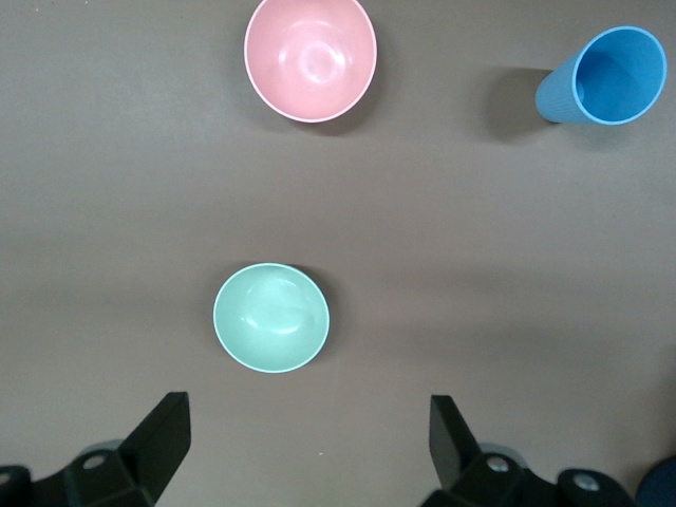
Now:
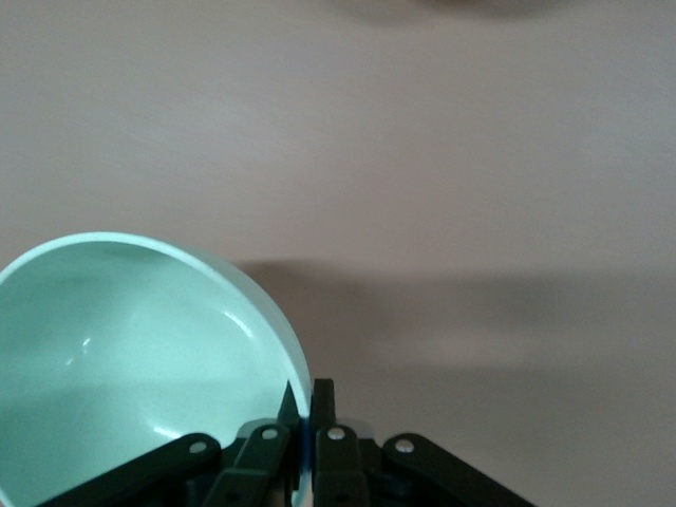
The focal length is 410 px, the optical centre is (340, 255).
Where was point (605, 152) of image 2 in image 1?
[369, 199]
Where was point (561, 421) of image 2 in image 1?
[344, 317]
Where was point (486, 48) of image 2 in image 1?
[319, 147]
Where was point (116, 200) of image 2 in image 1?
[147, 198]
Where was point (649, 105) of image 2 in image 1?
[388, 180]
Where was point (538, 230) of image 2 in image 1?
[338, 230]
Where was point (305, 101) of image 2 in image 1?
[238, 162]
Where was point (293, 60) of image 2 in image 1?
[233, 143]
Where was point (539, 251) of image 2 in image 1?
[338, 240]
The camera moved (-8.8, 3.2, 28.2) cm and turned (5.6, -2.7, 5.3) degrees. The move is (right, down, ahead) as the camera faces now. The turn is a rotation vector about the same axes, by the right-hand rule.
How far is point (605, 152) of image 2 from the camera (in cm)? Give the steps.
Same point in image 1: (369, 199)
Lens distortion: small
Without the rotation = (369, 199) rotated by (-5.6, 2.7, -5.3) degrees = (385, 236)
Disparity in x = 385 − 605 = -220 px
Pixels from centre = 385 − 340 = 45 px
Depth = (focal length × move right − pixels from centre × move ahead) ÷ disparity = (410 × (-8.8) − 45 × 28.2) ÷ (-220) = (-3608 − 1269) ÷ (-220) = -4877 ÷ (-220) = 22.2 cm
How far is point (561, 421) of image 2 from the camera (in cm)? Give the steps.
Same point in image 1: (344, 317)
Lens distortion: small
Without the rotation = (344, 317) rotated by (-5.6, 2.7, -5.3) degrees = (371, 357)
Disparity in x = 371 − 561 = -190 px
Pixels from centre = 371 − 340 = 31 px
Depth = (focal length × move right − pixels from centre × move ahead) ÷ disparity = (410 × (-8.8) − 31 × 28.2) ÷ (-190) = (-3608 − 874.2) ÷ (-190) = -4482.2 ÷ (-190) = 23.6 cm
